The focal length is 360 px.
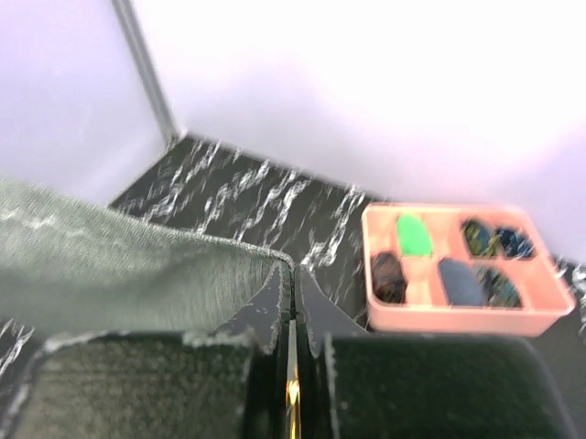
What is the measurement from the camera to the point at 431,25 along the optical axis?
1.710 feet

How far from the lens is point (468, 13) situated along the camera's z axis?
490 mm

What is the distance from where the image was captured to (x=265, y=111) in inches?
31.48

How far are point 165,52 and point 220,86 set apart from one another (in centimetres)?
14.9

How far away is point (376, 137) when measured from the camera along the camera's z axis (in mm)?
714

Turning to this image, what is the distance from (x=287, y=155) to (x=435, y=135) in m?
0.355

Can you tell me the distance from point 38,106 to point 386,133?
679mm

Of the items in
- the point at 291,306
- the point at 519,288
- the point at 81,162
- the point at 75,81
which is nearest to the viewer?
the point at 291,306

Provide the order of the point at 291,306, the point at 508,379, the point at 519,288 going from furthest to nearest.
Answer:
the point at 519,288 > the point at 291,306 > the point at 508,379

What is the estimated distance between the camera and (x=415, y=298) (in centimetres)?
62.3

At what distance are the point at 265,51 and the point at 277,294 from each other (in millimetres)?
680

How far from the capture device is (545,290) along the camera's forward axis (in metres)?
0.588

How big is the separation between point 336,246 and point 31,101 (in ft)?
2.151

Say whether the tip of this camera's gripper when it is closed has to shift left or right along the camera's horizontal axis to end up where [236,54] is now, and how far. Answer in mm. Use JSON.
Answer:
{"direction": "left", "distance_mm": 120}

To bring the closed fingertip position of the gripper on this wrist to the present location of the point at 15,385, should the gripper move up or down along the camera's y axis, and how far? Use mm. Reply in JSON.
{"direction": "down", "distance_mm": 250}

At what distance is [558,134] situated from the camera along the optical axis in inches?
21.66

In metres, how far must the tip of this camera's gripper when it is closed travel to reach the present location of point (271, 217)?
0.656

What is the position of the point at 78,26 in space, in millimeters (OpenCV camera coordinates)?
(-433, -391, 702)

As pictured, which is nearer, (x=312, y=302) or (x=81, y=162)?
(x=312, y=302)

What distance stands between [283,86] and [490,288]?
0.538 m

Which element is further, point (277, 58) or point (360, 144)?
point (360, 144)

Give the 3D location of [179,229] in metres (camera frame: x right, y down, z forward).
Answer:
(-0.259, 0.012, 0.788)

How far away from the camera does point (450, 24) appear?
20.05 inches

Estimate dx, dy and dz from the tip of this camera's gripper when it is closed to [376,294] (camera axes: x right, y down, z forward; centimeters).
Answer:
(13.2, 9.7, 43.4)

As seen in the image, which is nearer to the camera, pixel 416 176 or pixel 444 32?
pixel 444 32

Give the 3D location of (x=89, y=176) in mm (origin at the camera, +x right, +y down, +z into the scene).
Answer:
(-492, -110, 843)

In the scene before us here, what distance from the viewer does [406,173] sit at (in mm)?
744
